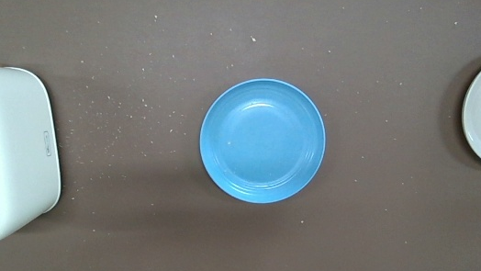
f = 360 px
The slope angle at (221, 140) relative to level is 7 deg.
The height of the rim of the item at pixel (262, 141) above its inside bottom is 16 mm.
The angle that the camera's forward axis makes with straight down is 8 deg.
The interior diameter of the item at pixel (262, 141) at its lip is 185 mm.
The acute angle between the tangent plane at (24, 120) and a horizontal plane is 90 deg.
